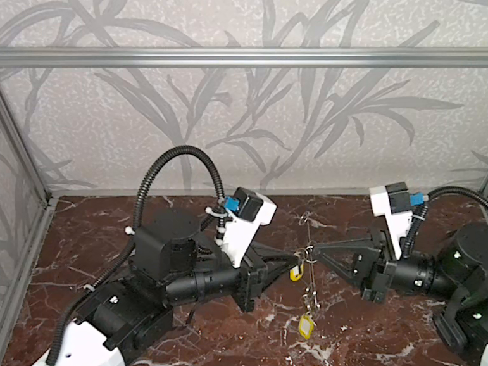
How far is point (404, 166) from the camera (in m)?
1.232
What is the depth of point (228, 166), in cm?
123.3
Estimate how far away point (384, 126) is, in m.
1.136
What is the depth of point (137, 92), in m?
1.054
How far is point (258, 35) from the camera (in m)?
0.959
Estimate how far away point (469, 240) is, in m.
0.546
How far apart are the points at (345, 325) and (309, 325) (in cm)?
35.9
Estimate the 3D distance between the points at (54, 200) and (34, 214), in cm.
6.9
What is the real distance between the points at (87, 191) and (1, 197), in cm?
22.7
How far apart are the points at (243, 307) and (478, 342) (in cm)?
28.2
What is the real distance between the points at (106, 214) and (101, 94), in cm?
30.6
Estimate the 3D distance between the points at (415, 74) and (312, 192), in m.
0.386
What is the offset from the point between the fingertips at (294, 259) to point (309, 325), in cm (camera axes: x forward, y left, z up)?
0.7, -2.2, -9.2
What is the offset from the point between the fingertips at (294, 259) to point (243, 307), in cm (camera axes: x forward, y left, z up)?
-6.4, 7.0, -5.6
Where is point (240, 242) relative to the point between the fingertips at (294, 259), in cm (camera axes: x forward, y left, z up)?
-7.8, 7.4, 2.6
